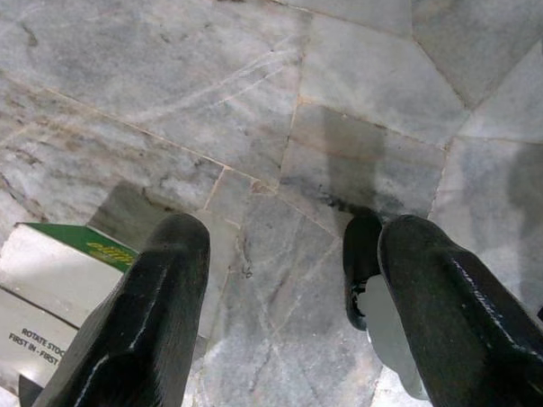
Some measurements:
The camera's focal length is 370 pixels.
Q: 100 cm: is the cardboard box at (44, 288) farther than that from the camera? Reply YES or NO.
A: NO
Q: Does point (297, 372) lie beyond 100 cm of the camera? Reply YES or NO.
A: NO
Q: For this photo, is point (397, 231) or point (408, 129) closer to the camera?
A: Point (397, 231)
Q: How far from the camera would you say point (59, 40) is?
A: 71.7 cm
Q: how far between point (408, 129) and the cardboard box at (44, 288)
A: 61.5 cm
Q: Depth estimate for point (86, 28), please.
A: 70.8 cm
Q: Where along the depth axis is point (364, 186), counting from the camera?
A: 63.7 cm
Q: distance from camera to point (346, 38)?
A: 63.8 cm
